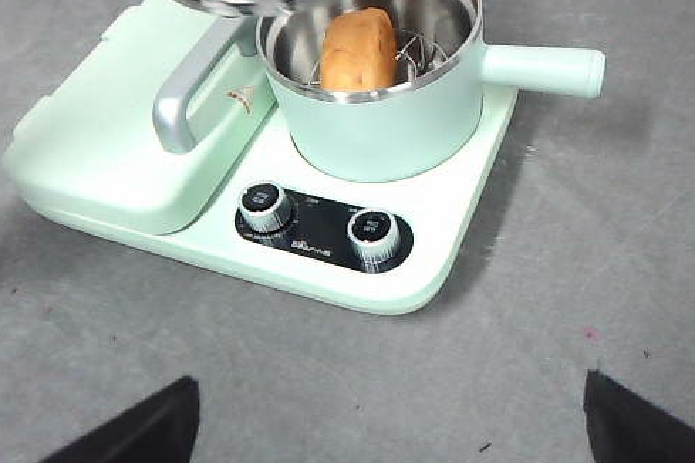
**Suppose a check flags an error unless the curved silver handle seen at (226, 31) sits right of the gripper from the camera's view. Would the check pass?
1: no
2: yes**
1

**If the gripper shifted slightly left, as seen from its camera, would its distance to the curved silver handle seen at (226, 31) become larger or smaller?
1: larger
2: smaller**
2

